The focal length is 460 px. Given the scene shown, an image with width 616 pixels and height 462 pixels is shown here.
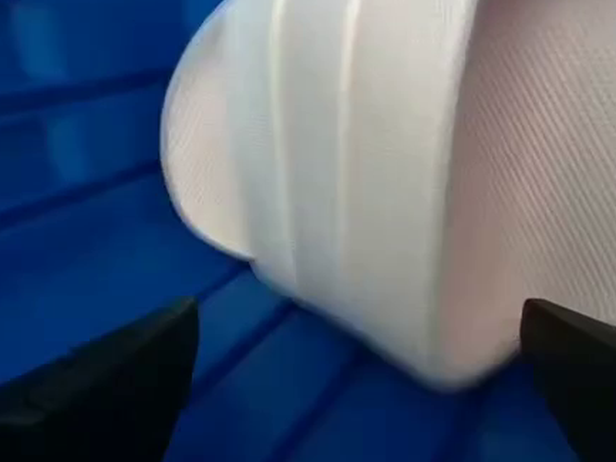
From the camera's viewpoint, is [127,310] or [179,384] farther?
[127,310]

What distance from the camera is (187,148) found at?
0.533 feet

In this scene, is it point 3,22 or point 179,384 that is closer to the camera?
point 179,384

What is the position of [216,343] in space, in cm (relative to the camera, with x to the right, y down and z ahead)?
(-2.7, 3.3, 13.7)

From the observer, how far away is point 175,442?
11.2 cm

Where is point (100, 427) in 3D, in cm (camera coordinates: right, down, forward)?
(-3.0, 2.9, 6.7)

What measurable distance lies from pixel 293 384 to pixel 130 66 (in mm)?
123

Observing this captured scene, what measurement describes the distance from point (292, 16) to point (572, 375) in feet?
0.33

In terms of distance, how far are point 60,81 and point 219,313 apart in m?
0.09

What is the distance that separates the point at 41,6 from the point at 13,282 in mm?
85

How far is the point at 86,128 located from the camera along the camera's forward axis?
15.8 cm

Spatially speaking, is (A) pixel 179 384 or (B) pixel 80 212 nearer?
(A) pixel 179 384

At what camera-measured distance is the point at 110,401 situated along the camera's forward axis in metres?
0.07

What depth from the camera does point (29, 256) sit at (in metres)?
0.15

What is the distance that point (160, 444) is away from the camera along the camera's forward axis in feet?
0.28

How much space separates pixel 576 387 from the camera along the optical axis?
0.279 ft

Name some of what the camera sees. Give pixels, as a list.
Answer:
- slide (433,162)

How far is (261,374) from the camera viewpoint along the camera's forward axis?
13.1 cm
